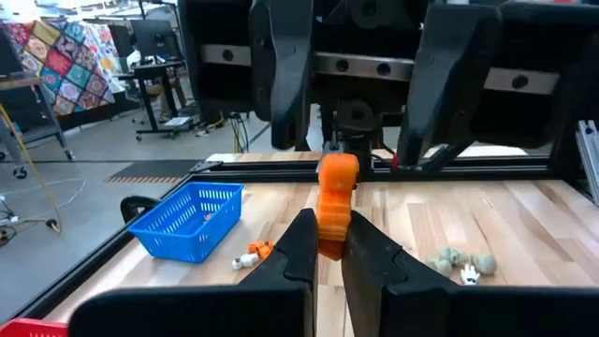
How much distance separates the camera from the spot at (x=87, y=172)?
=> around 326.2 centimetres
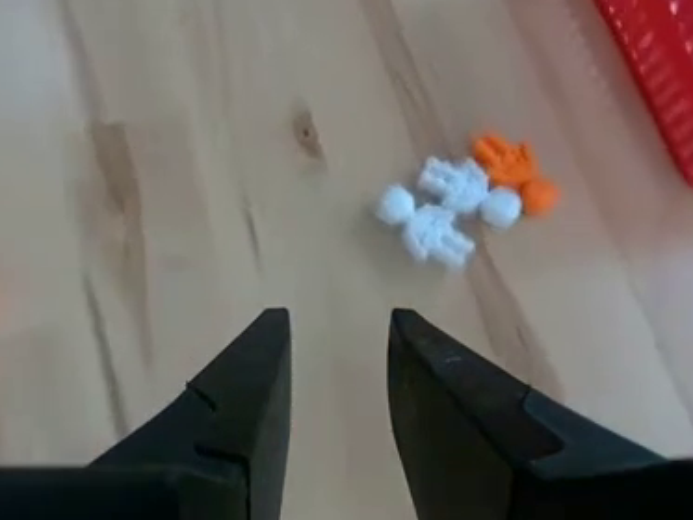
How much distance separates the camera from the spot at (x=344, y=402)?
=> around 19.0 centimetres
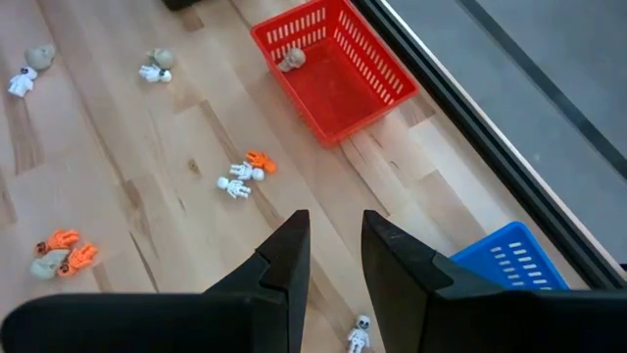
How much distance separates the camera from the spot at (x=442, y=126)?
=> around 36.5 centimetres
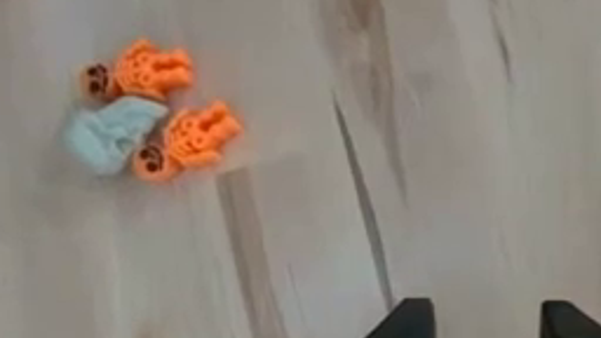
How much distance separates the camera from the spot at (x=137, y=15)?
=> around 27.0 centimetres
